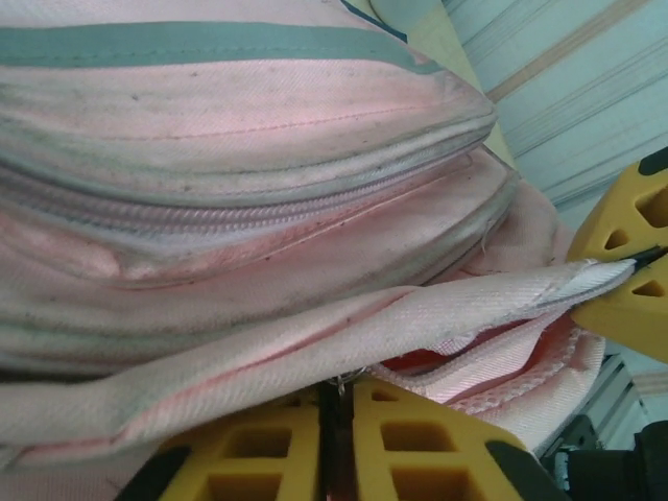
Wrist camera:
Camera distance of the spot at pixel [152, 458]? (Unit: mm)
roughly 62 millimetres
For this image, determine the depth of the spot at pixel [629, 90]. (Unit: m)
roughly 0.584 metres
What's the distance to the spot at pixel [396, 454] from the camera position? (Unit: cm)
roughly 6.1 centimetres
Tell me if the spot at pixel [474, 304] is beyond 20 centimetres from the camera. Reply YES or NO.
NO
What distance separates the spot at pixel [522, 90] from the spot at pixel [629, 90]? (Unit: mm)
roughly 155 millimetres
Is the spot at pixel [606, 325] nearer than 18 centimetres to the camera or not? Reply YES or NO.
YES
